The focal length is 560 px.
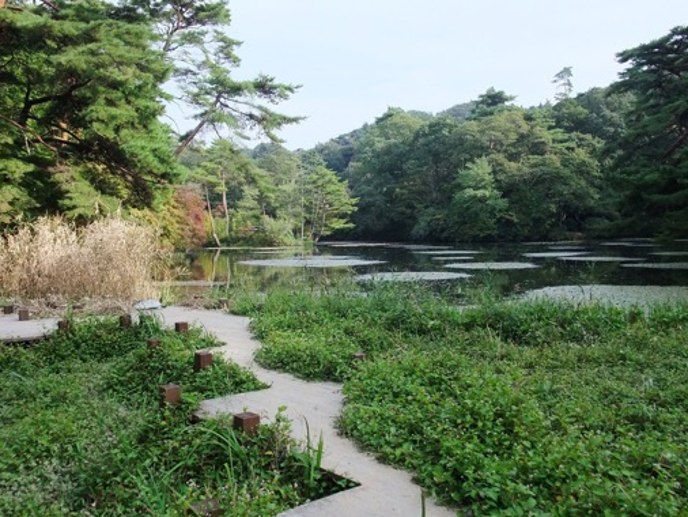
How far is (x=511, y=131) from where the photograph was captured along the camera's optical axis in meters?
24.2

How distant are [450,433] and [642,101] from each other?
2043 cm

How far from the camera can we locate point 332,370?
3.18 m

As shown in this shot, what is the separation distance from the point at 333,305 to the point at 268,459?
10.5 ft

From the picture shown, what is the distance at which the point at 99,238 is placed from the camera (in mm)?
5827

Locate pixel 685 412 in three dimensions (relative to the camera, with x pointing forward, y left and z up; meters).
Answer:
(2.40, -1.46, -0.66)

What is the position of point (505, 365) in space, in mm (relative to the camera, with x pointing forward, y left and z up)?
(3224, -930, -619)

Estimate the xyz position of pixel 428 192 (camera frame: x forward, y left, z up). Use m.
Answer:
(28.30, -4.26, 3.30)

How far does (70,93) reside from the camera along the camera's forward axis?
10.4 meters

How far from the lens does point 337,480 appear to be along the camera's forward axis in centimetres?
184

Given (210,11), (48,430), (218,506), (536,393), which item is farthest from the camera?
(210,11)

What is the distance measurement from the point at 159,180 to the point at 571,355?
9.82 metres

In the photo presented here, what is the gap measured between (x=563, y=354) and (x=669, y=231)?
1419 centimetres

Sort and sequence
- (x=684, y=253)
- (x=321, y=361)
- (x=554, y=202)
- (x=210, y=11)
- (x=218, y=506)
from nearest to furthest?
(x=218, y=506) → (x=321, y=361) → (x=684, y=253) → (x=210, y=11) → (x=554, y=202)

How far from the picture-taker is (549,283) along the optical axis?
8.38 meters

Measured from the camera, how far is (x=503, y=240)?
2444cm

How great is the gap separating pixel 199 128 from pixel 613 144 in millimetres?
14286

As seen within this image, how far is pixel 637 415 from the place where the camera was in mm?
2301

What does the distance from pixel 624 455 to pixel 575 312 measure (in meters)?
2.57

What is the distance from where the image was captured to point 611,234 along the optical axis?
2148cm

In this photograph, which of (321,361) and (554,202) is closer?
(321,361)

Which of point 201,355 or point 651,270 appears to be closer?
point 201,355

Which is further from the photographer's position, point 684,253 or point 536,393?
point 684,253
